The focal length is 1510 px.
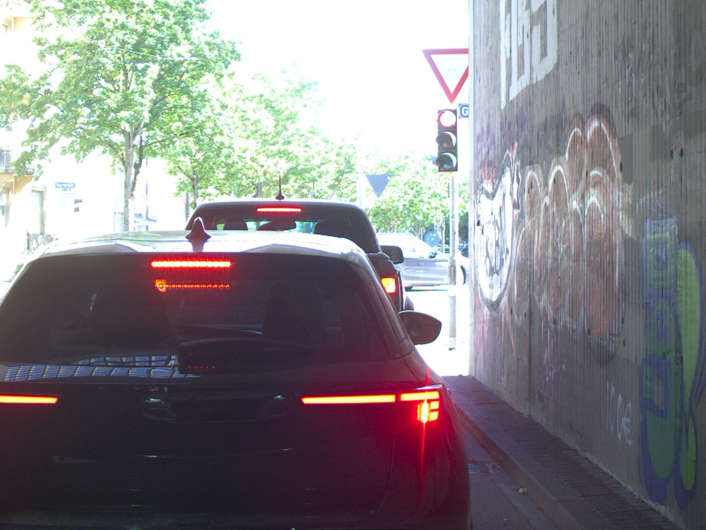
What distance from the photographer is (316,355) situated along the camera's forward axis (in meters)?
4.58

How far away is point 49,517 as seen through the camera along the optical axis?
4.27 metres

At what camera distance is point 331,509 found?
4.30 metres

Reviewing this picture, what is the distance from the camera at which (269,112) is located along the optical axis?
6673 cm

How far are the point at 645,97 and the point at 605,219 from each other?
49.9 inches

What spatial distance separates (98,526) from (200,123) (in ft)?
187

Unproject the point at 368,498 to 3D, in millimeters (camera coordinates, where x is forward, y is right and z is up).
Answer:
(4437, 46, -679)

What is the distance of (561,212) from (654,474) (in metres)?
3.27

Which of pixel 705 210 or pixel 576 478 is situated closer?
pixel 705 210

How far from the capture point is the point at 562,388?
36.3ft

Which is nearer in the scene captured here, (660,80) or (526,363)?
(660,80)

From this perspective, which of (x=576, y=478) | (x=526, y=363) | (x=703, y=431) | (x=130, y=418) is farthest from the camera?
(x=526, y=363)

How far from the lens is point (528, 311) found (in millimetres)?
12620

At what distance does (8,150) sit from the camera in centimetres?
6188

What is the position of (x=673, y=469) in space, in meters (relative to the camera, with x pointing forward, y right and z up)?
(7.78, 1.64, -1.04)

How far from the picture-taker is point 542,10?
11875 mm

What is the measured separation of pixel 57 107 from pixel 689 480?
5047 centimetres

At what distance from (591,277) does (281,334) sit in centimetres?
559

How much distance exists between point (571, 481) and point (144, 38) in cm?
4610

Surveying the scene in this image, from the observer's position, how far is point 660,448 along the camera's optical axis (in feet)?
26.3

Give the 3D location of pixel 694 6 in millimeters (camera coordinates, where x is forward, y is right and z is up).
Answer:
(7228, 1628, 1221)

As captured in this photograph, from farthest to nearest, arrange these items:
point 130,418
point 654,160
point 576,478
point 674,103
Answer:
point 576,478
point 654,160
point 674,103
point 130,418

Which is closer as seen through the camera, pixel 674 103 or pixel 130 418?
pixel 130 418
